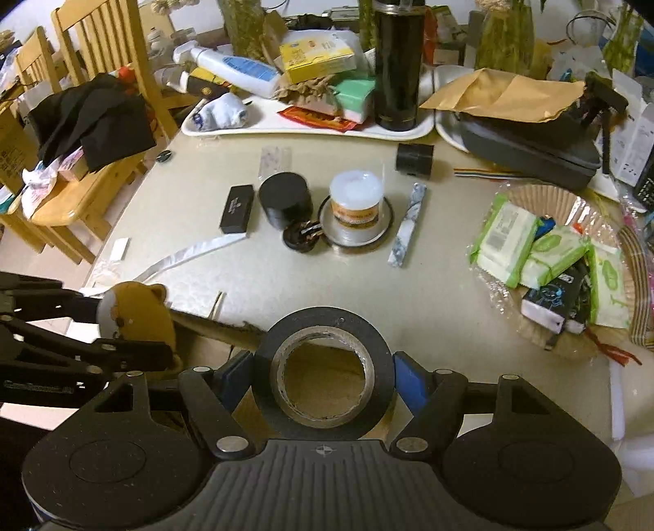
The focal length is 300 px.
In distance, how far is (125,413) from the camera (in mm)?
58

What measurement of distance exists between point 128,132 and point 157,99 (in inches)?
5.91

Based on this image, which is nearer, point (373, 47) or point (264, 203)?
point (264, 203)

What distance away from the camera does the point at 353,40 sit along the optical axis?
0.388m

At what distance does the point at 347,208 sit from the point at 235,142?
272mm

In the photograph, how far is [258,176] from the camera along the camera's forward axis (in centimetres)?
39.8

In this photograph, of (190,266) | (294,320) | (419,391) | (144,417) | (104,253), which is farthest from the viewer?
(104,253)

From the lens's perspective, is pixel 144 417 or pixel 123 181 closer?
pixel 144 417

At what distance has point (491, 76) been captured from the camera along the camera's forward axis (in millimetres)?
281

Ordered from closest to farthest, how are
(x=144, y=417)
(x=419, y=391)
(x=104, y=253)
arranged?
(x=144, y=417) < (x=419, y=391) < (x=104, y=253)

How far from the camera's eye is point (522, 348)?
0.260 m

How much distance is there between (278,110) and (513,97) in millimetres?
365

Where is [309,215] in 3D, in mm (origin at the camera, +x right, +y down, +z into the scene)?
(-16, -77, 342)

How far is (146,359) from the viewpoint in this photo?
0.150 m

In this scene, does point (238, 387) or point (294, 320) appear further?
point (294, 320)

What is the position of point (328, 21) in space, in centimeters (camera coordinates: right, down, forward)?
(1.2, -67.7, 57.5)

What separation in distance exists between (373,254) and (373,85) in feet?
0.857

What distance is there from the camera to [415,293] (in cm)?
30.0

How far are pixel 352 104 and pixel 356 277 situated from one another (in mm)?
250

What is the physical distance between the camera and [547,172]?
11.37 inches

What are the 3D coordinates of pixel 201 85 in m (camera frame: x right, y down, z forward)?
(-0.225, -0.365, 0.448)

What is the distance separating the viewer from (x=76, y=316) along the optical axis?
0.162 m

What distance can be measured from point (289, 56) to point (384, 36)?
0.153m
